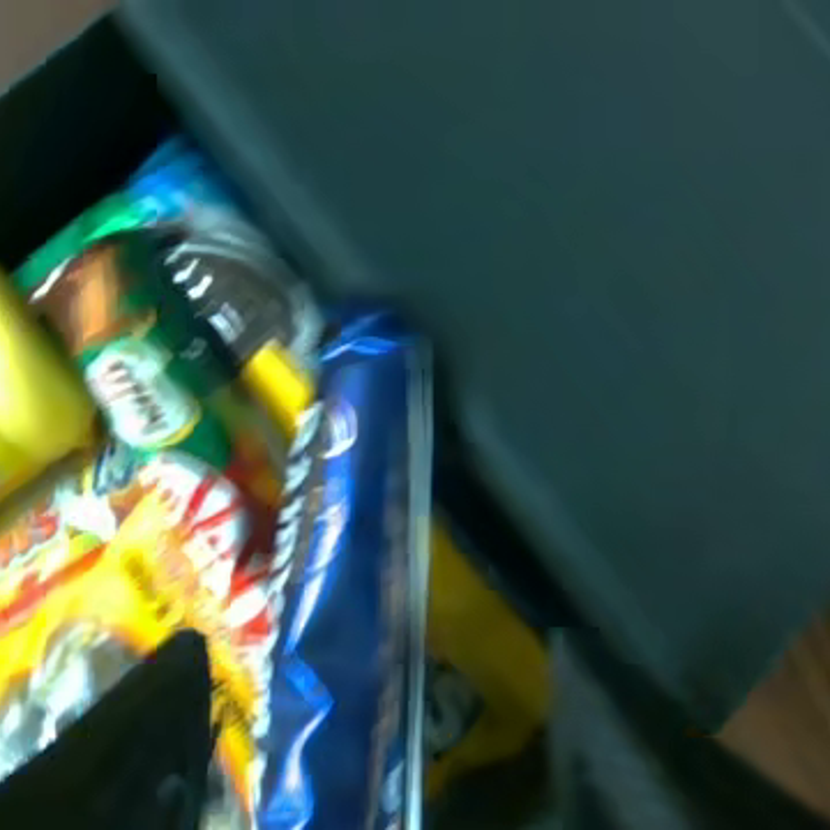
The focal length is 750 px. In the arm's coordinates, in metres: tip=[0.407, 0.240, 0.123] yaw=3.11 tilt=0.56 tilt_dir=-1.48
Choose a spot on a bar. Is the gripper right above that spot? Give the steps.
Bar: pixel (358, 577)
Spot straight below the gripper: (387, 636)
Error right in the picture ≈ -0.005 m
Error up in the picture ≈ 0.011 m
Picture right, in the arm's axes = (cos(yaw), sin(yaw)) = (cos(3.11), sin(3.11)) = (-1.000, 0.032)
Picture up, in the arm's axes = (-sin(yaw), cos(yaw)) = (-0.032, -1.000)
Move = error right × picture right + error up × picture up = -0.005 × (-1.000, 0.032) + 0.011 × (-0.032, -1.000) = (0.005, -0.011) m
Target = tip + move = (0.407, 0.240) + (0.005, -0.011) = (0.412, 0.229) m
Distance to move = √(0.005² + (-0.011)²) = 0.012 m
Lined up (within 0.02 m)? 0.012 < 0.02, so yes
